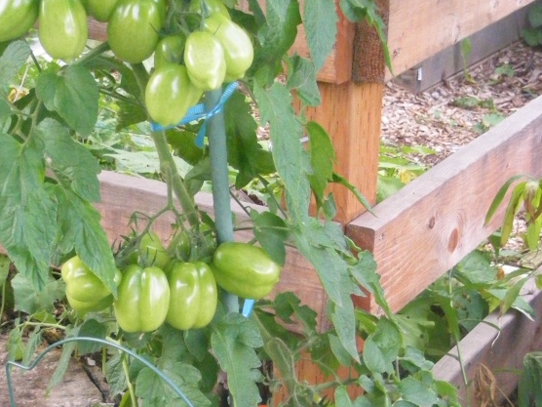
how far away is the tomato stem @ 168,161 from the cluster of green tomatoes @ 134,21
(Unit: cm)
22.5 centimetres
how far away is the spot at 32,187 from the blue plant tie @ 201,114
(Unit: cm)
23.2 centimetres
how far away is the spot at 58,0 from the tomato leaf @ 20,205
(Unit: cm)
19.1 centimetres
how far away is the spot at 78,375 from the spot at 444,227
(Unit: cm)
54.2 centimetres
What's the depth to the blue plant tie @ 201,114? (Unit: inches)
58.9 inches
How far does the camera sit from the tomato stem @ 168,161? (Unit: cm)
157.2 centimetres
